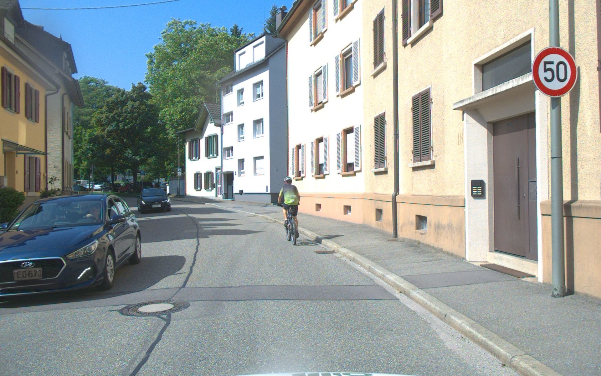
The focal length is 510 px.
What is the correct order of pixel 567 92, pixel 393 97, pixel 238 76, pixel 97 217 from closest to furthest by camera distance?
pixel 567 92 < pixel 97 217 < pixel 393 97 < pixel 238 76

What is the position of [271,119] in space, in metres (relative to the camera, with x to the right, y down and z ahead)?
(-2.54, -4.70, 38.34)

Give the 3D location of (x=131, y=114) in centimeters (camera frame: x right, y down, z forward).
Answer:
(-2113, -816, 6144)

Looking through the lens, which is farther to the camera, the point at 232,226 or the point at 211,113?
the point at 211,113

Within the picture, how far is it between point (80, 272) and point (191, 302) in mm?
2011

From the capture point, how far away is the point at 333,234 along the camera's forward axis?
14724 mm

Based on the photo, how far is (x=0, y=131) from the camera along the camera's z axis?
16.9 meters

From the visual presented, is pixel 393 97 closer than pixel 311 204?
Yes

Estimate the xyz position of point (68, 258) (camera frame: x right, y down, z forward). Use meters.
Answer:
(-3.53, 1.05, 7.53)

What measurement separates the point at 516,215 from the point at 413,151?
4207 millimetres

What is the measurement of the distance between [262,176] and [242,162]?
447 centimetres

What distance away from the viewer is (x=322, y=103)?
69.9 ft

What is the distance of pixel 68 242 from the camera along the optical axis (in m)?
7.55

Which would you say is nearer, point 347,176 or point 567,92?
point 567,92

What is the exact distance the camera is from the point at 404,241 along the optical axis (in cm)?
1212

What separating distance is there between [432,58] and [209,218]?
15610 millimetres

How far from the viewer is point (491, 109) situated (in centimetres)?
873

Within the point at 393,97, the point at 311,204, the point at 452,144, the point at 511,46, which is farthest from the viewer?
the point at 311,204

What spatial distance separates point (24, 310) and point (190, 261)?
369 centimetres

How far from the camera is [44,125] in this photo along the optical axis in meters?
22.2

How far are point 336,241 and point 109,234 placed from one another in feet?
21.0

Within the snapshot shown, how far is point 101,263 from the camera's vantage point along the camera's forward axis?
7.79m

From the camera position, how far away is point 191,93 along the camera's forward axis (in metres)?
61.2
